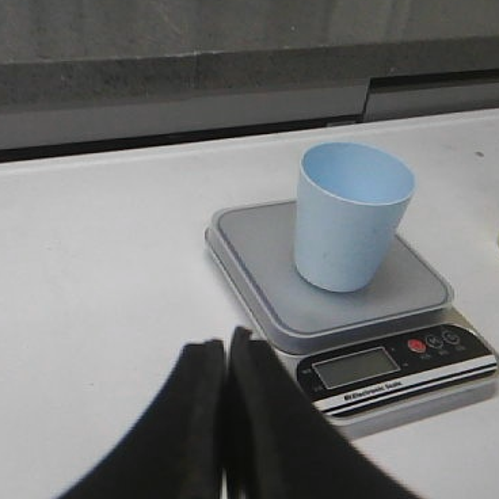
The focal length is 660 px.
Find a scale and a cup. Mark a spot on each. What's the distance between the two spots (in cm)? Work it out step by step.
Scale: pixel (384, 355), depth ≈ 43.7 cm
Cup: pixel (346, 224), depth ≈ 41.6 cm
Gap in the image plane ≈ 9.1 cm
Depth gap = 43.7 - 41.6 = 2.1 cm
Distance = sqrt(gap in the image plane^2 + depth gap^2) = sqrt(9.1^2 + 2.1^2) = 9.3 cm
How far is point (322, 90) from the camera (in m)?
0.706
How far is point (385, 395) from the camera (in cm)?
41.1
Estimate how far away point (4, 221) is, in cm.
53.9
